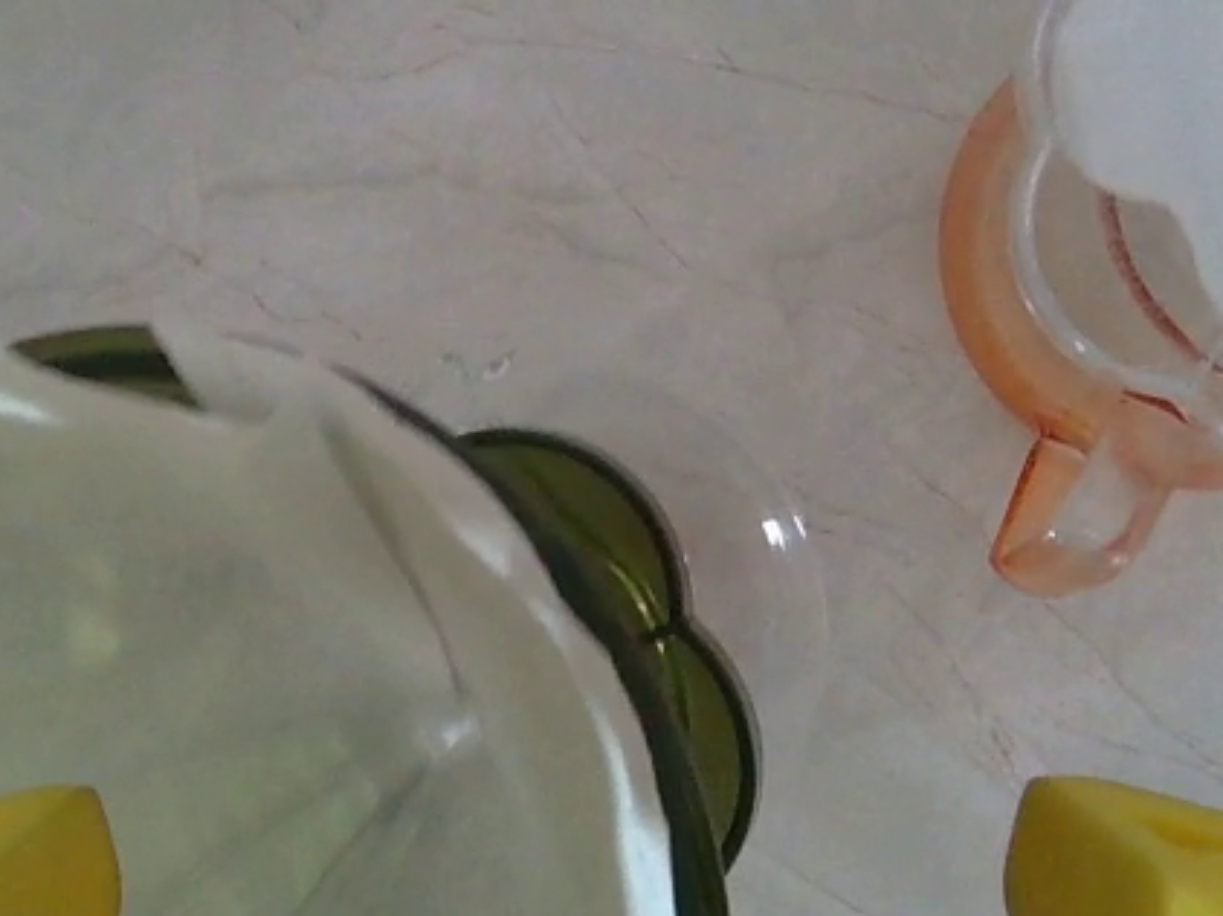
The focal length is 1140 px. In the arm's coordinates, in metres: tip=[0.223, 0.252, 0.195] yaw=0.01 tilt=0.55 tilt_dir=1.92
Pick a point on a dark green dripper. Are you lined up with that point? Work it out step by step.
Dark green dripper: pixel (670, 586)
Going straight down, the gripper lands at: (656, 689)
Error right in the image ≈ 0.002 m
Error up in the image ≈ 0.015 m
Image right, in the arm's axes = (cos(yaw), sin(yaw)) = (cos(0.01), sin(0.01)) = (1.000, 0.010)
Image up, in the arm's axes = (-sin(yaw), cos(yaw)) = (-0.010, 1.000)
Move = error right · image right + error up · image up = 0.002 · (1.000, 0.010) + 0.015 · (-0.010, 1.000) = (0.002, 0.015) m
Target = tip + move = (0.223, 0.252) + (0.002, 0.015) = (0.225, 0.267) m
Distance to move = √(0.002² + 0.015²) = 0.015 m
Lined up (within 0.02 m)? 0.015 < 0.02, so yes
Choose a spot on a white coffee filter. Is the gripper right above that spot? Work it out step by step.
White coffee filter: pixel (204, 673)
Going straight down, the gripper lands at: (656, 689)
Error right in the image ≈ -0.044 m
Error up in the image ≈ 0.009 m
Image right, in the arm's axes = (cos(yaw), sin(yaw)) = (cos(0.01), sin(0.01)) = (1.000, 0.010)
Image up, in the arm's axes = (-sin(yaw), cos(yaw)) = (-0.010, 1.000)
Move = error right · image right + error up · image up = -0.044 · (1.000, 0.010) + 0.009 · (-0.010, 1.000) = (-0.044, 0.009) m
Target = tip + move = (0.223, 0.252) + (-0.044, 0.009) = (0.179, 0.261) m
Distance to move = √((-0.044)² + 0.009²) = 0.045 m
Lined up (within 0.02 m)? 0.045 ≥ 0.02, so no
